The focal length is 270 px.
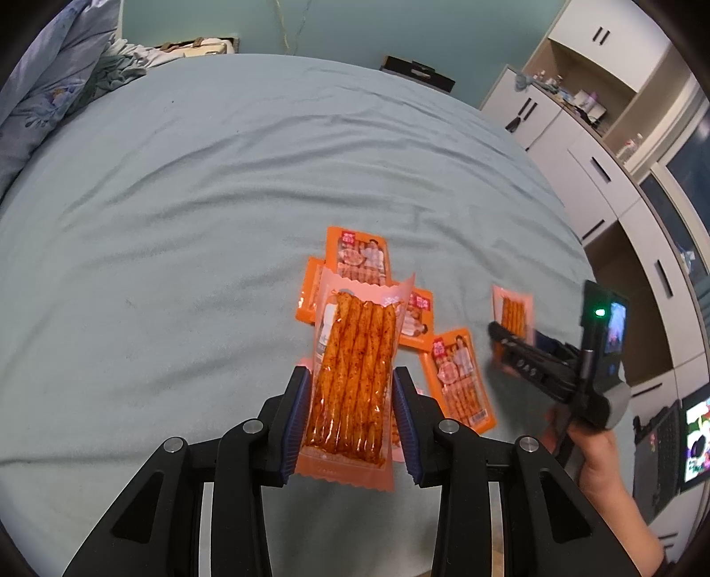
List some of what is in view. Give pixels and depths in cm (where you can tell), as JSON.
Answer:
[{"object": "blue-grey bed", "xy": [178, 222], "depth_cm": 22.1}, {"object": "laptop screen", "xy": [697, 440]}, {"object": "crumpled blue duvet", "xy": [49, 98]}]

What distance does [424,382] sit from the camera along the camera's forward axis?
8.91 inches

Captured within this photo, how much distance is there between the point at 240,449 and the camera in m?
0.065

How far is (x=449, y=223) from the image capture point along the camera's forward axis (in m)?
0.323

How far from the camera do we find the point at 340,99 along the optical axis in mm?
411

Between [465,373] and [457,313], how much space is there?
0.063m

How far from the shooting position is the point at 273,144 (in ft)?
0.991

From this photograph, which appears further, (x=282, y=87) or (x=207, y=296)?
(x=282, y=87)

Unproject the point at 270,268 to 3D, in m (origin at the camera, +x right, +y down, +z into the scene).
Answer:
(-0.069, -0.031, 0.229)

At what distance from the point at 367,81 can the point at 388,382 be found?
0.697m

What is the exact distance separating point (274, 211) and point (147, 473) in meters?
0.251

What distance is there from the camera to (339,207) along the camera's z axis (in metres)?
0.283

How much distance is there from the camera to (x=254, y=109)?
0.335 metres

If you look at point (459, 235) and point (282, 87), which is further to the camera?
point (282, 87)

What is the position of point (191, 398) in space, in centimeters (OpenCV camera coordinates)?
(-11.5, 6.8, 16.7)

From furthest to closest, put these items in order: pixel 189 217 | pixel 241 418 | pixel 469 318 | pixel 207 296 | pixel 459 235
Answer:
pixel 459 235, pixel 469 318, pixel 189 217, pixel 207 296, pixel 241 418

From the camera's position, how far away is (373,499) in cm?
17.1

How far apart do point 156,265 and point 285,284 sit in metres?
0.122
